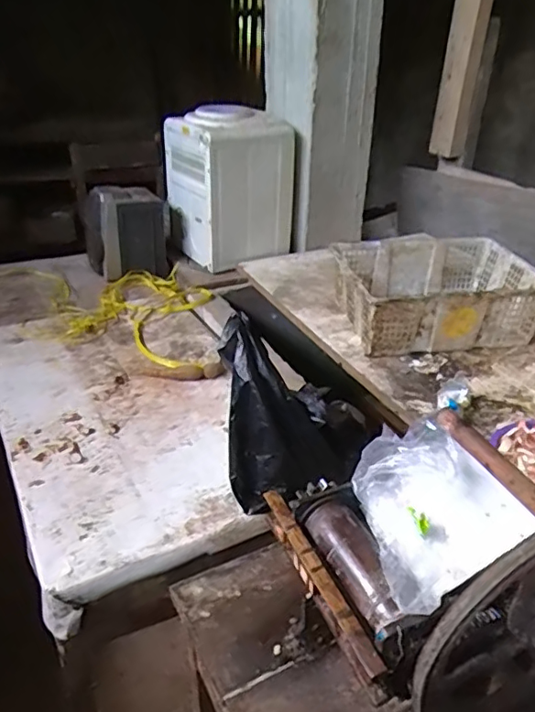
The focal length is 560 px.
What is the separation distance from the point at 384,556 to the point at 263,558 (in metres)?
0.34

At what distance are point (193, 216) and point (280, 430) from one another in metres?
1.06

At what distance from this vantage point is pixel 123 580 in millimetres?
855

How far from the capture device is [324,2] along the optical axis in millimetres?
1541

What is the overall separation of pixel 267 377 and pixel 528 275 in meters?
0.85

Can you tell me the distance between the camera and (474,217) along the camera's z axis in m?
1.82

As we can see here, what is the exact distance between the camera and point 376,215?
222.7 cm

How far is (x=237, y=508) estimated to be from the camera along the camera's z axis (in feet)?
3.13

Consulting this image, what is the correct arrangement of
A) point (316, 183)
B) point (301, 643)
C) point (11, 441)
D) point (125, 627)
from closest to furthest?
point (301, 643)
point (125, 627)
point (11, 441)
point (316, 183)

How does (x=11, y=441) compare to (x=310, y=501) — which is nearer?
(x=310, y=501)

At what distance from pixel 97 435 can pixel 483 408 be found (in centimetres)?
78.1

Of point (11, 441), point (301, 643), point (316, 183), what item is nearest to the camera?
point (301, 643)

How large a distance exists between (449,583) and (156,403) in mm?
821

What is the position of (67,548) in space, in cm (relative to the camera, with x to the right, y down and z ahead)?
(-30.9, 29.8, 87.1)

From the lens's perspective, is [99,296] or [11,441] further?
[99,296]

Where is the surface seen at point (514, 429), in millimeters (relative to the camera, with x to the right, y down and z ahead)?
(429, 128, 978)

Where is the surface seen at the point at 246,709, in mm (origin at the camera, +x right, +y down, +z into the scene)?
(-24, 416, 662)

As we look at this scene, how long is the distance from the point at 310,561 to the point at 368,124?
1.52 metres

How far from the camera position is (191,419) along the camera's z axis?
1175 millimetres

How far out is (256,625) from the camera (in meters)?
0.75

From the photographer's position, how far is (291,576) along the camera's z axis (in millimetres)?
827

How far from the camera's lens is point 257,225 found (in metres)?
1.74

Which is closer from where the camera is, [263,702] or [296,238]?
[263,702]
